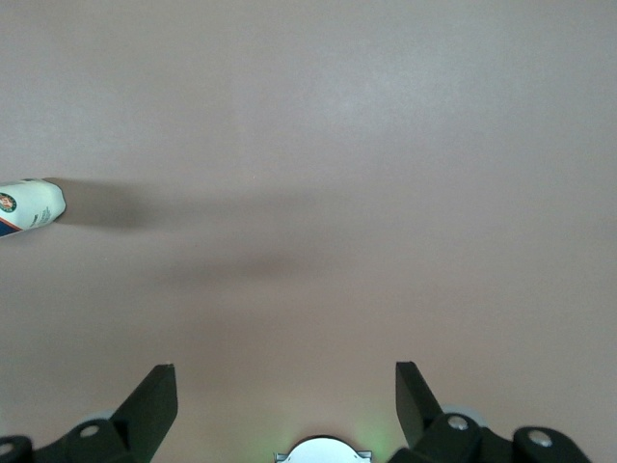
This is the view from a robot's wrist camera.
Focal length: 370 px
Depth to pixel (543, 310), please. 62.7 centimetres.
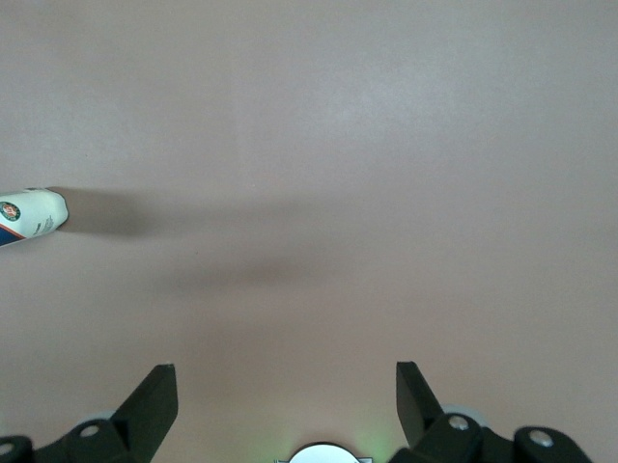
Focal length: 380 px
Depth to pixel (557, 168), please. 57.2 centimetres.
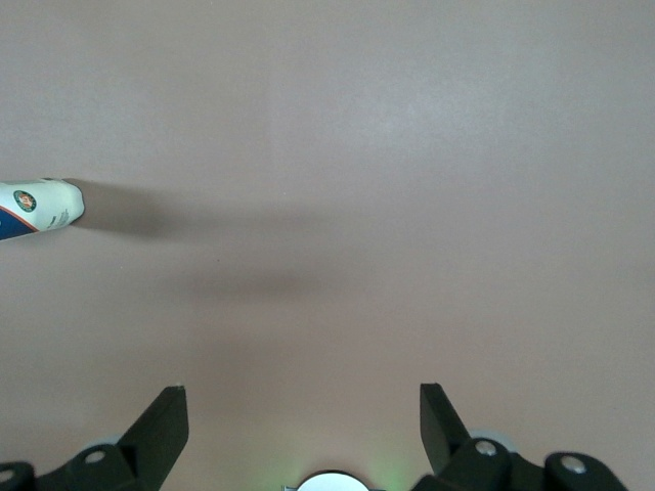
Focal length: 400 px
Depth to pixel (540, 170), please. 56.9 centimetres.
